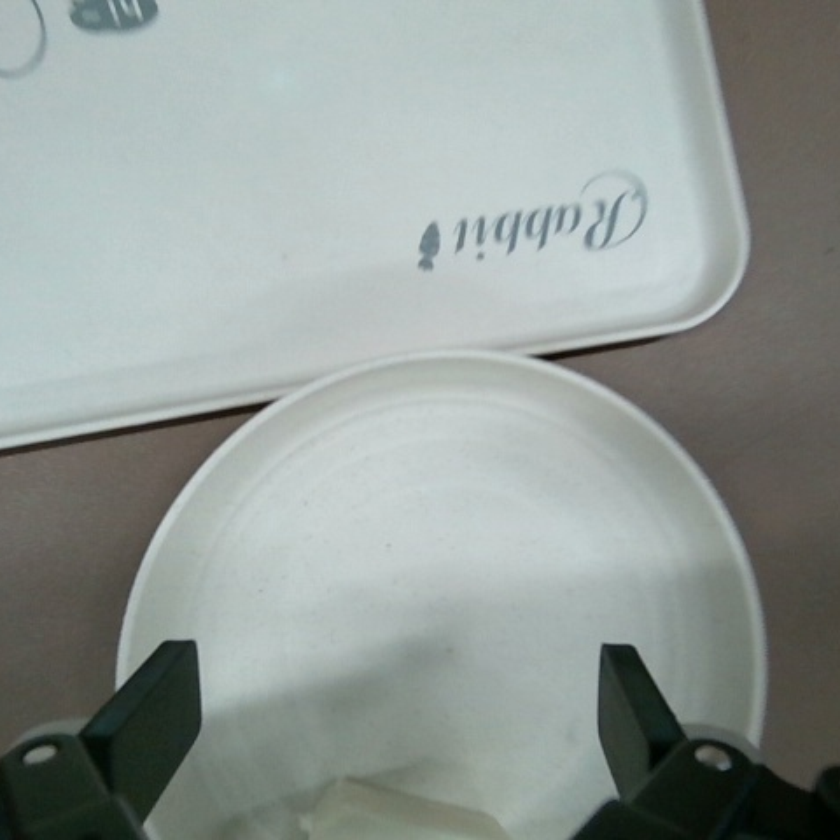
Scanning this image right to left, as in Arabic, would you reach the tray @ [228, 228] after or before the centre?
After
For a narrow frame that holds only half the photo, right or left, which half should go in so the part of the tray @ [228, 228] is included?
Left
